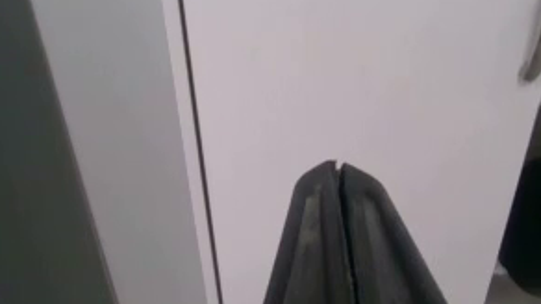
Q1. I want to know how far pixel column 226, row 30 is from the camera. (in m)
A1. The distance between the lens and pixel column 226, row 30 is 0.368 m.

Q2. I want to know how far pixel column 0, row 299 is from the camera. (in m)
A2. The distance between the lens and pixel column 0, row 299 is 0.505 m.

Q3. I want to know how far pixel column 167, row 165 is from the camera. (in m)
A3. The distance between the lens and pixel column 167, row 165 is 0.762 m.

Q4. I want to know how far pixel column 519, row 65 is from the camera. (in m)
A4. The distance between the lens and pixel column 519, row 65 is 0.393 m.

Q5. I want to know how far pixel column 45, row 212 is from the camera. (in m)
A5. The distance between the lens and pixel column 45, row 212 is 0.632 m.

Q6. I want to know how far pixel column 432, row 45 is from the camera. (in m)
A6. The distance between the lens and pixel column 432, row 45 is 0.381 m.

